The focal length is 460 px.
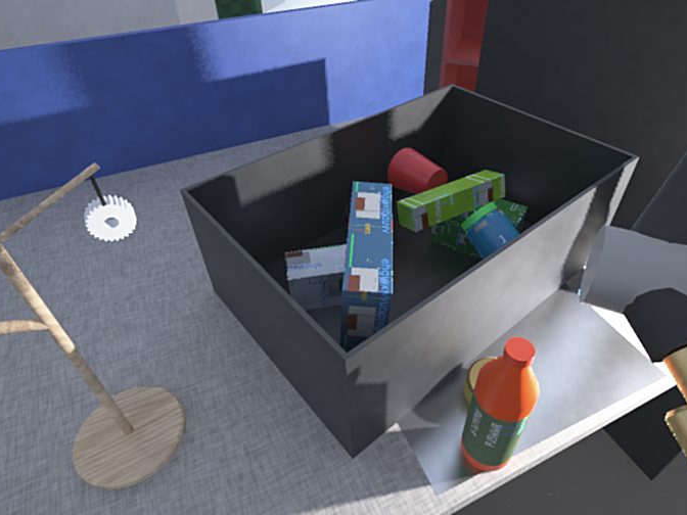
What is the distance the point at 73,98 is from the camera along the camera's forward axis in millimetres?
1028

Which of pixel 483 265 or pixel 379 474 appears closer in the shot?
pixel 483 265

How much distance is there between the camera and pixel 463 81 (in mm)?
2081

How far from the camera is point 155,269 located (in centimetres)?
89.7

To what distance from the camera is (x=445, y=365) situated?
642 mm

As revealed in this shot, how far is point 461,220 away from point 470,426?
0.40 meters

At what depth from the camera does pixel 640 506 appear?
123.3 centimetres

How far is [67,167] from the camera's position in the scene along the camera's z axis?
110.9 centimetres

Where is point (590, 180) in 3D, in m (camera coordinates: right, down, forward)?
(0.440, -0.137, 0.793)

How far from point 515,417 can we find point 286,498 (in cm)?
29.7

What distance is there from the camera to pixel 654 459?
1.24 meters

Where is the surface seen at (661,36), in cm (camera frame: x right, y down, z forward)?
(64.2, -44.5, 89.1)

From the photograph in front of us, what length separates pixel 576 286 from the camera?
0.81 meters

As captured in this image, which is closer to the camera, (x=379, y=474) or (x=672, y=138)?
(x=379, y=474)

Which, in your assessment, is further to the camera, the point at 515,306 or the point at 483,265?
the point at 515,306

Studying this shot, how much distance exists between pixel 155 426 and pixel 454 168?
2.591 feet

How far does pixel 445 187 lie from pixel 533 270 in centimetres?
19.5
